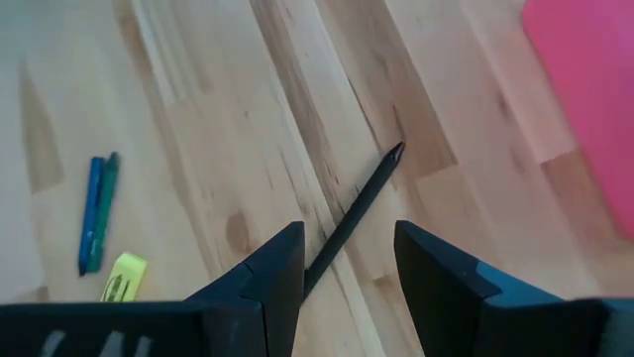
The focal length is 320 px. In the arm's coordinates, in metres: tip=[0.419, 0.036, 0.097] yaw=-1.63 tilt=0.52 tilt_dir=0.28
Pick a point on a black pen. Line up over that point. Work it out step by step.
Black pen: at (359, 210)
Going straight down, the gripper lands at: (369, 228)
Error right in the picture ≈ -0.006 m
Error up in the picture ≈ 0.012 m
Picture right, in the arm's axes = (cos(yaw), sin(yaw)) = (cos(-1.63), sin(-1.63)) = (-0.059, -0.998)
Picture up, in the arm's axes = (-sin(yaw), cos(yaw)) = (0.998, -0.059)
Move = error right × picture right + error up × picture up = -0.006 × (-0.059, -0.998) + 0.012 × (0.998, -0.059) = (0.012, 0.005) m
Target = tip + move = (0.419, 0.036) + (0.012, 0.005) = (0.431, 0.041) m
Distance to move = √(0.012² + 0.005²) = 0.013 m
Lined up before the move (within 0.02 m)? 0.013 < 0.02, so yes
